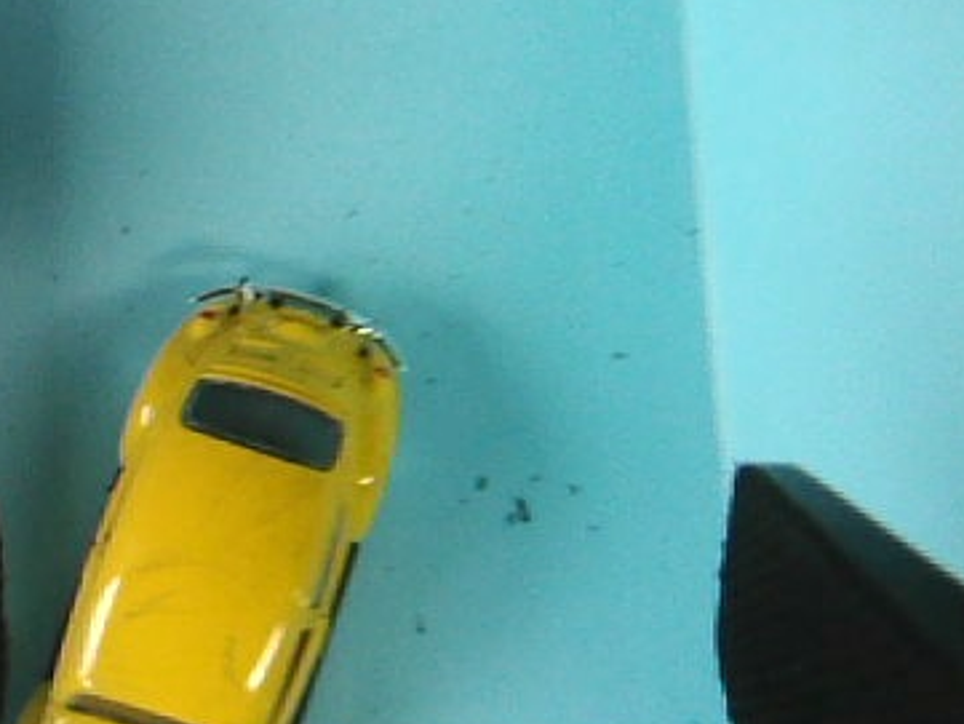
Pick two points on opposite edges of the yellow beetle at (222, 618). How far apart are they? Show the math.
Actual size: about 4.0 cm
Endpoints: (83, 572), (321, 651)
Apparent size = sqrt((321 - 83)^2 + (651 - 572)^2) = 251 px
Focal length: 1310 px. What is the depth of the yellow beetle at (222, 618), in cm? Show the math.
Depth = focal length * actual size / apparent size = 1310 * 4.0 / 251 = 20.9 cm
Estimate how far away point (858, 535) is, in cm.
9.4
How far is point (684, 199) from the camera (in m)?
0.256
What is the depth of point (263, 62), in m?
0.255
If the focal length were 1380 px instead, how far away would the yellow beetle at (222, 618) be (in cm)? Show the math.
Depth = focal length * actual size / apparent size = 1380 * 4.0 / 251 = 22.0 cm
